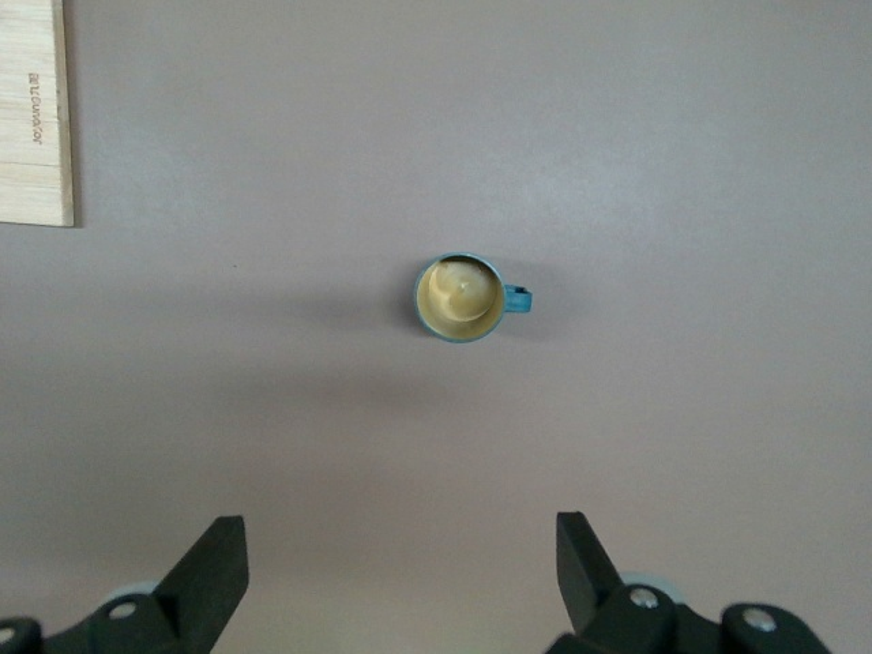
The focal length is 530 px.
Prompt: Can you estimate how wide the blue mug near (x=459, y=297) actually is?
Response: 9.3 cm

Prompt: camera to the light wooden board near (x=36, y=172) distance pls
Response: 56.4 cm

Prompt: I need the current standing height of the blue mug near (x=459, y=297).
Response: 5.0 cm

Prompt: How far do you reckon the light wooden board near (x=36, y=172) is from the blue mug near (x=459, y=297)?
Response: 47.7 cm

